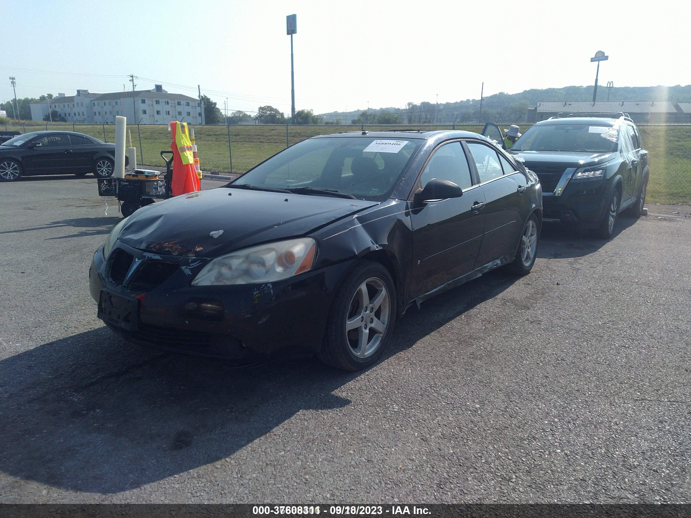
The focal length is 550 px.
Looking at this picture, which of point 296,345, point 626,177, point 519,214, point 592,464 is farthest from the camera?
point 626,177

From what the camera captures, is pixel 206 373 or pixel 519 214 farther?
pixel 519 214

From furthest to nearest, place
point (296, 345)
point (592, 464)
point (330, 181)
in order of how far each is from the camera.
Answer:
1. point (330, 181)
2. point (296, 345)
3. point (592, 464)

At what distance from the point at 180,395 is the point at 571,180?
663cm

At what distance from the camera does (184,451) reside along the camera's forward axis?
8.71ft

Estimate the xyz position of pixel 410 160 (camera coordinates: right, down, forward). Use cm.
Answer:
(51, -77, 429)

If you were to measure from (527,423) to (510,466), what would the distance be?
45 centimetres

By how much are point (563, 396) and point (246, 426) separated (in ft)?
6.18

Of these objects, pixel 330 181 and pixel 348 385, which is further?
pixel 330 181

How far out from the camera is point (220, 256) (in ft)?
10.1

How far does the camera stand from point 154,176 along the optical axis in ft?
28.6

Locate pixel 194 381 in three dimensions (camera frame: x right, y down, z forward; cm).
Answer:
(-93, 76, 338)

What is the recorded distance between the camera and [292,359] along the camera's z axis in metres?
3.21

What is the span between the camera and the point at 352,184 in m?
4.21

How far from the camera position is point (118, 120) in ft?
30.8

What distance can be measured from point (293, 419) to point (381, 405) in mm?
521

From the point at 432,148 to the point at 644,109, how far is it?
218ft

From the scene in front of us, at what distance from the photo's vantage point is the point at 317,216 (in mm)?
3521

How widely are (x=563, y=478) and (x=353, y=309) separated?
5.11 feet

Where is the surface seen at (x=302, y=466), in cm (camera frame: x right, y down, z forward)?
(-20, 97, 257)

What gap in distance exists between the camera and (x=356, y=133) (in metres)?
5.02

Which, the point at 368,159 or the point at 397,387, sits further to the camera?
the point at 368,159

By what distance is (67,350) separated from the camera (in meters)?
3.79
